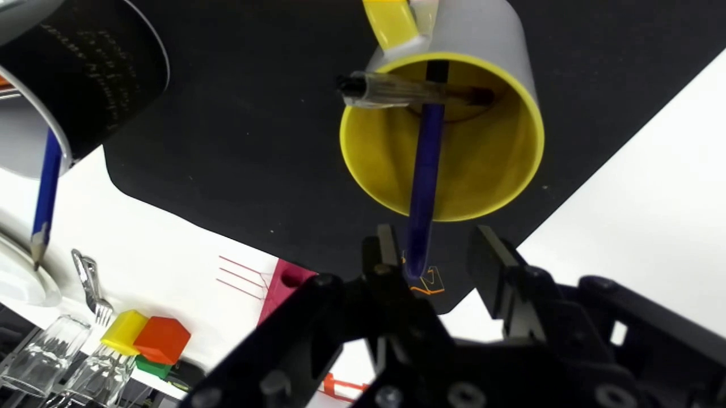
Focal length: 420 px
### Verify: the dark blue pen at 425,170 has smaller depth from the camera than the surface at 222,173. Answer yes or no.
yes

